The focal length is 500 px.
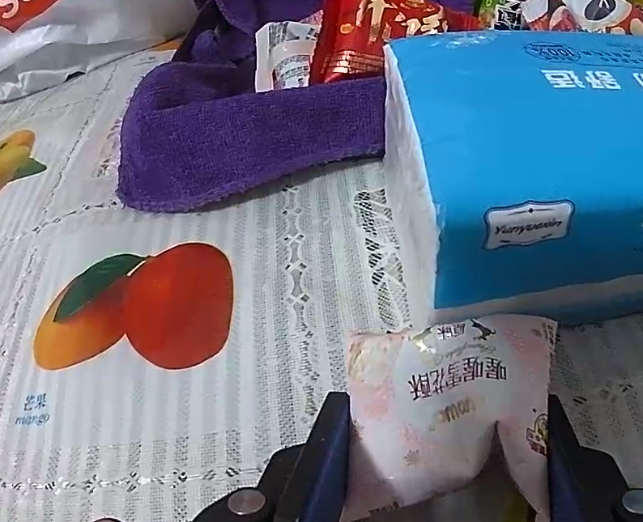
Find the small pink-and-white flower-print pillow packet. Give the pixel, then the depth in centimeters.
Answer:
(451,416), 9.6 centimeters

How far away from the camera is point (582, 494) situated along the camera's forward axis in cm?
7.0

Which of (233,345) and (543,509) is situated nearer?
(543,509)

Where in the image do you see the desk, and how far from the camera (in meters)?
(46, 448), 0.134 meters

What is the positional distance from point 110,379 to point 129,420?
1.8 centimetres

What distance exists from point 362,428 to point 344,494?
0.049ft

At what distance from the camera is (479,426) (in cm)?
9.5

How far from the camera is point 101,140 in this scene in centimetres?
24.7

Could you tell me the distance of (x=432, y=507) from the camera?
107 millimetres

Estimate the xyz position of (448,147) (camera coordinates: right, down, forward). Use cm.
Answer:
(2.7, -2.5, 10.4)

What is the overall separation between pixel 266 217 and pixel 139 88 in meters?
0.085

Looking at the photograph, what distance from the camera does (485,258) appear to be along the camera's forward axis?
0.101 meters

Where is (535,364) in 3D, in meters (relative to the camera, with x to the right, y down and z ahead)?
(0.047, 0.023, 0.101)

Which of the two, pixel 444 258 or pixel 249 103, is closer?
pixel 444 258

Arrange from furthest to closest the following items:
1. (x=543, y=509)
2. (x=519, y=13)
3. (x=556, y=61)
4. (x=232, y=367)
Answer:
(x=519, y=13), (x=232, y=367), (x=556, y=61), (x=543, y=509)

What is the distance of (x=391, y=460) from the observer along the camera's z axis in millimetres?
98

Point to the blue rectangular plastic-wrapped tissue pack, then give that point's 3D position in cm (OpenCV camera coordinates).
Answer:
[613,157], at (6.4, -2.4, 9.5)

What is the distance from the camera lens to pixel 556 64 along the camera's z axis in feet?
0.388

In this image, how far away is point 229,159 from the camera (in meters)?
0.178

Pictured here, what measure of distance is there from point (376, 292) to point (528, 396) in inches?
2.59
